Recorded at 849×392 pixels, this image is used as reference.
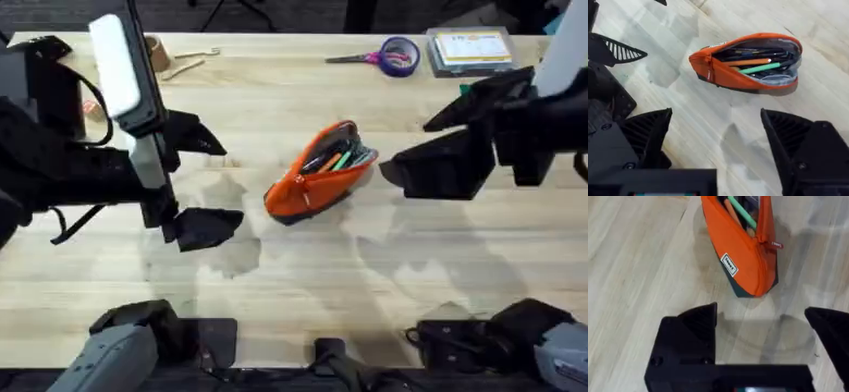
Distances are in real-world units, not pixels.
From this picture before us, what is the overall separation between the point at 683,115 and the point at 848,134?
1.171 feet

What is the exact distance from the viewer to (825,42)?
1.403 ft

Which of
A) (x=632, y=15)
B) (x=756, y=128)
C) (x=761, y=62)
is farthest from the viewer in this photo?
(x=632, y=15)

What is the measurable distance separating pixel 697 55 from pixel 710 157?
9.11 inches

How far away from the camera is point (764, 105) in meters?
0.443

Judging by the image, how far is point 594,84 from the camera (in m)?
0.457

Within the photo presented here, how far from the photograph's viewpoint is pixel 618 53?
0.343 meters

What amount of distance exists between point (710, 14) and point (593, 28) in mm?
355

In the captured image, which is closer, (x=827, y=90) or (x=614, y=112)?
(x=827, y=90)

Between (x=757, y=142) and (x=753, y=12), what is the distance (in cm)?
30.3

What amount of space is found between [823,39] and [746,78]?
0.201 m

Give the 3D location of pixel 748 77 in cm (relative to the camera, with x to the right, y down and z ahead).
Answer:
(5.6, -3.8, 37.2)

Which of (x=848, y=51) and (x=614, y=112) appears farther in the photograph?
(x=614, y=112)

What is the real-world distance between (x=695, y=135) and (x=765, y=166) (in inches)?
6.71

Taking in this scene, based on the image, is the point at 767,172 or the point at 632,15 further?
the point at 632,15

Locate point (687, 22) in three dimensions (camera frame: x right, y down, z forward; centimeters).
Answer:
(-8.1, -19.4, 50.7)

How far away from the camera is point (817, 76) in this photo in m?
0.425

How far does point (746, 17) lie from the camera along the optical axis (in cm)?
47.2

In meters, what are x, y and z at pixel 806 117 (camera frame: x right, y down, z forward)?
(0.184, 0.041, 0.422)

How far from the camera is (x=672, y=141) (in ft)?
1.590

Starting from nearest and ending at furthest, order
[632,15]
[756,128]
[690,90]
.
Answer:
1. [756,128]
2. [690,90]
3. [632,15]

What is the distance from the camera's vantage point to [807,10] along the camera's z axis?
443 mm

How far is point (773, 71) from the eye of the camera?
0.411 metres
